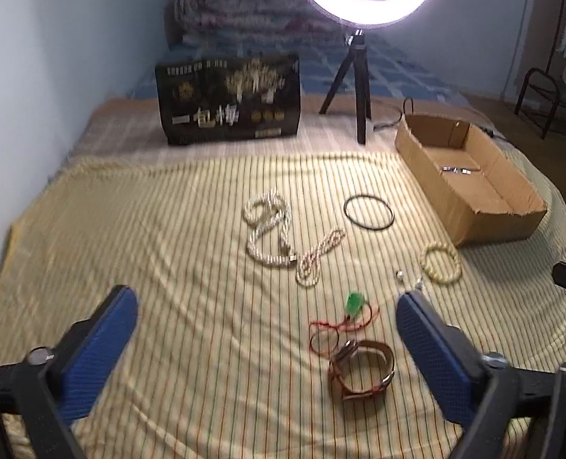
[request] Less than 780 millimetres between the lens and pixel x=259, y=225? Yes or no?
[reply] yes
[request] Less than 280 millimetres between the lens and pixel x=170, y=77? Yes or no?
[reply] no
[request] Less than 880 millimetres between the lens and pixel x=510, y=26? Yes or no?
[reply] no
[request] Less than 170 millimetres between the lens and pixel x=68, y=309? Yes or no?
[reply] no
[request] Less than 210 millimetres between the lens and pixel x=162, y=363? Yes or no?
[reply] no
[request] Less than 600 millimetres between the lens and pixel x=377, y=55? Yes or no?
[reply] no
